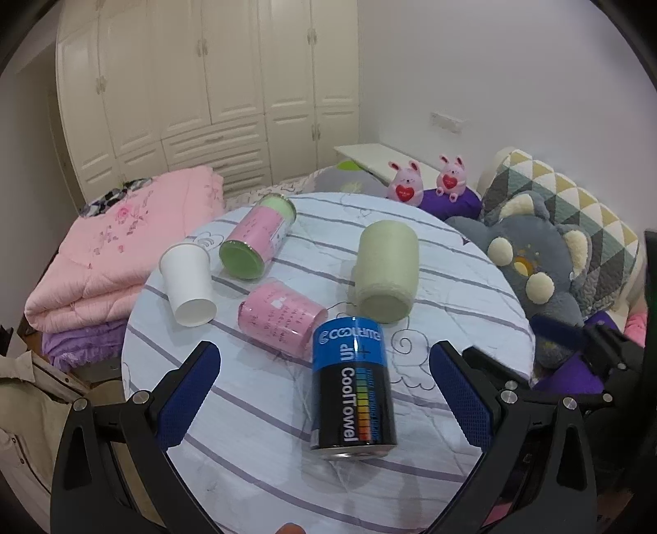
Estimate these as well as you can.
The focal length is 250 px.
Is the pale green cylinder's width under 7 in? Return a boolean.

True

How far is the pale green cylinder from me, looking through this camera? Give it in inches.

10 in.

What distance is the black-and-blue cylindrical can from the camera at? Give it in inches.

6 in.

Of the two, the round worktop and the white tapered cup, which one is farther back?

The white tapered cup.

